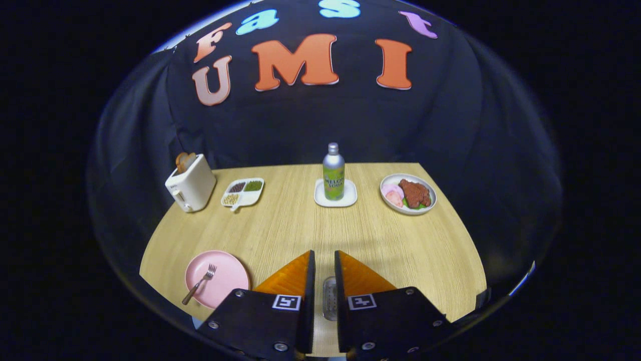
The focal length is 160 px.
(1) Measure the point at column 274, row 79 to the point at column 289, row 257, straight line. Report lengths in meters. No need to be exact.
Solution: 0.74 meters
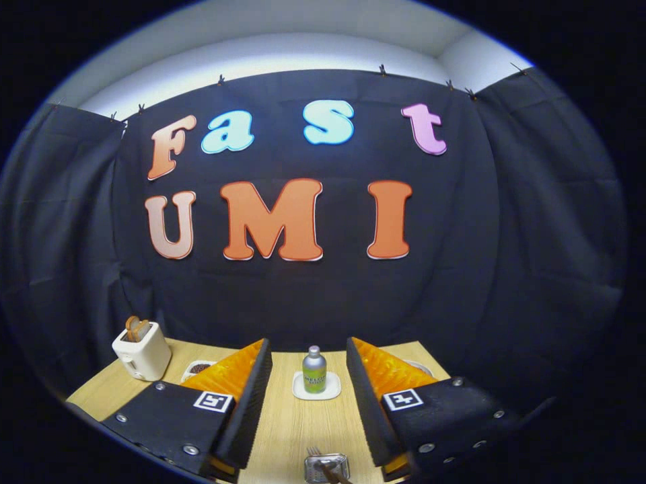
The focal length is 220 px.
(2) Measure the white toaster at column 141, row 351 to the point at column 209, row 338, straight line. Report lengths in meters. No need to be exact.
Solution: 0.44 meters
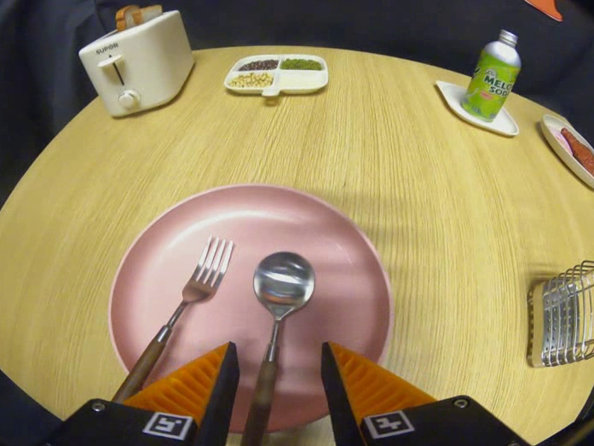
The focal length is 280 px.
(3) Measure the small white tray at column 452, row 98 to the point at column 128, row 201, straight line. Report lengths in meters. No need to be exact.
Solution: 0.52 meters
